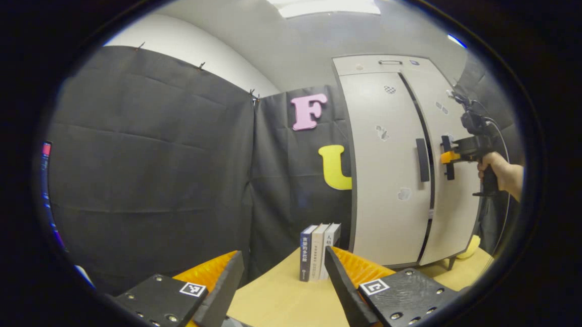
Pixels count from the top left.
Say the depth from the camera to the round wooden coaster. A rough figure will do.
no round wooden coaster visible
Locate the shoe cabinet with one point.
384,190
